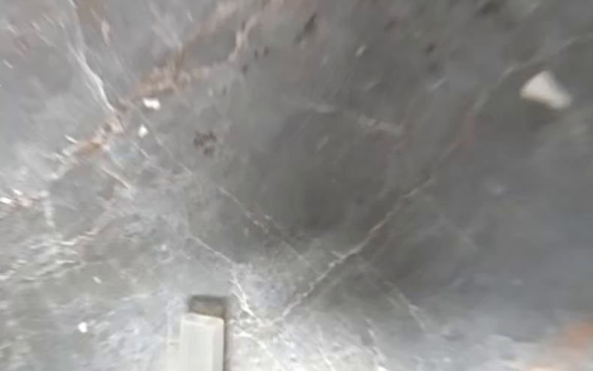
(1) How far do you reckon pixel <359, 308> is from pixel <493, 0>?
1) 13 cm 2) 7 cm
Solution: 2
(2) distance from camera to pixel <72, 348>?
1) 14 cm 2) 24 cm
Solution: 1
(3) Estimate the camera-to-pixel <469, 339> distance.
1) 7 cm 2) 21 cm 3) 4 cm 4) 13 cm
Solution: 4
